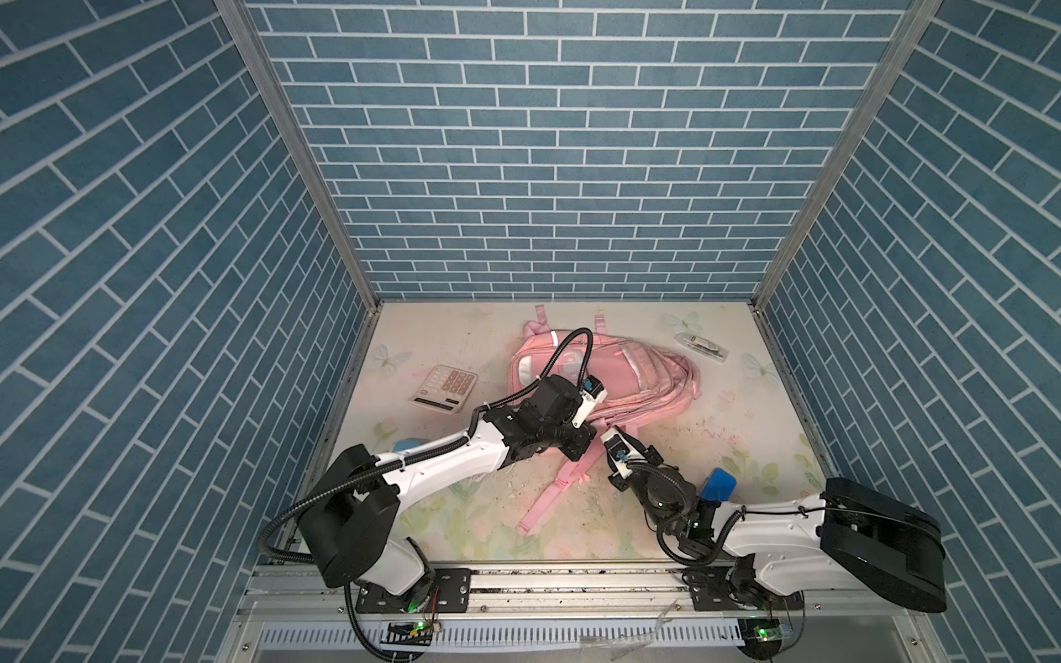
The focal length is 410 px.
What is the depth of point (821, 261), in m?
1.001
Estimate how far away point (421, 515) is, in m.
0.843
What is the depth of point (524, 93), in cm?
82.5
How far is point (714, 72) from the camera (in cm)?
80.0
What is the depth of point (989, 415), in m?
0.618
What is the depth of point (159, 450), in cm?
58.3
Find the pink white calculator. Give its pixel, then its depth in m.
(445, 388), 1.011 m
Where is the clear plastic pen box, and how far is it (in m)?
(707, 347), 1.114 m
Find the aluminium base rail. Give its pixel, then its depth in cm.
(497, 596), 75.8 cm
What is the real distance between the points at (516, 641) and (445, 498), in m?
0.296
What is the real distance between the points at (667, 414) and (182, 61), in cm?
102.2
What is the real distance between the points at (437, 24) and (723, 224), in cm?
78.8
